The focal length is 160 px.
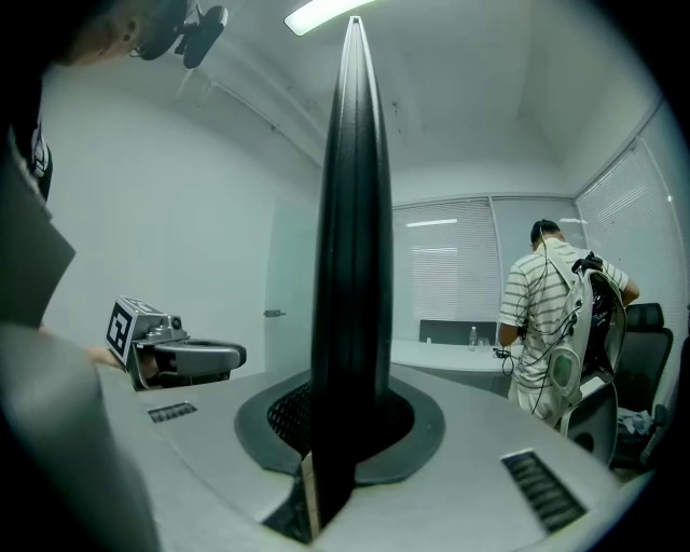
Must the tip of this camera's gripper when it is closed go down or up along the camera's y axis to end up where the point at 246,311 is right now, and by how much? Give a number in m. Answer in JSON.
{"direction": "down", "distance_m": 0.301}

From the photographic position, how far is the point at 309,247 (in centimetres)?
213.9

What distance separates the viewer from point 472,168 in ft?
4.797

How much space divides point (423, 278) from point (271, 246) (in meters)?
1.734

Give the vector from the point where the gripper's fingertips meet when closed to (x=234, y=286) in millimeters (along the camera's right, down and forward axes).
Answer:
(-1068, 44, 1295)

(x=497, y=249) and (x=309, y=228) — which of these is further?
(x=309, y=228)

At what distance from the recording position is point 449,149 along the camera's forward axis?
1587mm

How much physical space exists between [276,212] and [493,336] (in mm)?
2742

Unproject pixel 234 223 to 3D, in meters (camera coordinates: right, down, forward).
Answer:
(-1.105, -0.523, 1.401)

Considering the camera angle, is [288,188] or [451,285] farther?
[288,188]

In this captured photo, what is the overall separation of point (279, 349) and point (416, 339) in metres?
1.565

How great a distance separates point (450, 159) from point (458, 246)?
1.164 meters

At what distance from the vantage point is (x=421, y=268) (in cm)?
172.1

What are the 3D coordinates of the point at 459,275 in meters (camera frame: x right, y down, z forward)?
(1.206, -0.008, 1.522)

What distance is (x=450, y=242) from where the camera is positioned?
5.211ft

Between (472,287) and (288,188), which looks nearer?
(472,287)

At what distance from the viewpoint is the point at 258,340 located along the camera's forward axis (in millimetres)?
1567

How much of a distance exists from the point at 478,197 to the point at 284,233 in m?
2.288

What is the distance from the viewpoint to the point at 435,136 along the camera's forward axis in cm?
165.6

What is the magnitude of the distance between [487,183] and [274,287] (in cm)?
274.8

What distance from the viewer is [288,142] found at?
1.915 metres

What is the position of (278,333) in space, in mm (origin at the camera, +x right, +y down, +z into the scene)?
(-769, 661, 1742)

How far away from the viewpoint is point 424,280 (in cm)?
169.8

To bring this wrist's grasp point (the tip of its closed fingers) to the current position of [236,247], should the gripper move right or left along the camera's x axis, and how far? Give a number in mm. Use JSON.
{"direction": "left", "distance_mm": 1069}

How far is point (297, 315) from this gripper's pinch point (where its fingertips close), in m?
1.980
